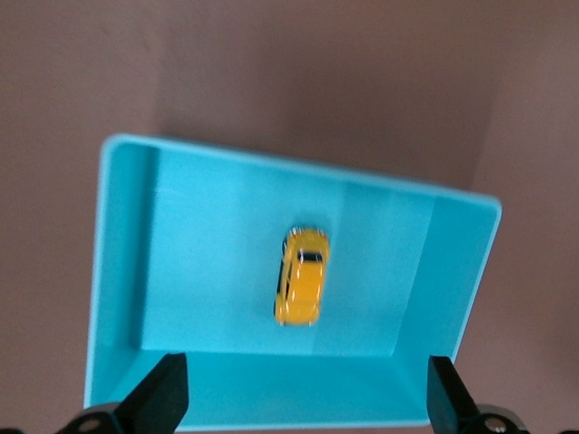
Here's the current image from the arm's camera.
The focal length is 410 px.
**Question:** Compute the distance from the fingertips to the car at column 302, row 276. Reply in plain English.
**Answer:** approx 23 centimetres

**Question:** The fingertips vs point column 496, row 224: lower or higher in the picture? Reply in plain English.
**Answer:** In the picture, the fingertips appear lower than point column 496, row 224.

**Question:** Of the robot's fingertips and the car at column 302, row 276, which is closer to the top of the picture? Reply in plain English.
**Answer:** The car at column 302, row 276 is nearer the top of the picture than the robot's fingertips.

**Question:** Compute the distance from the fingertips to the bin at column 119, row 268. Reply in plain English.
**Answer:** approx 22 centimetres

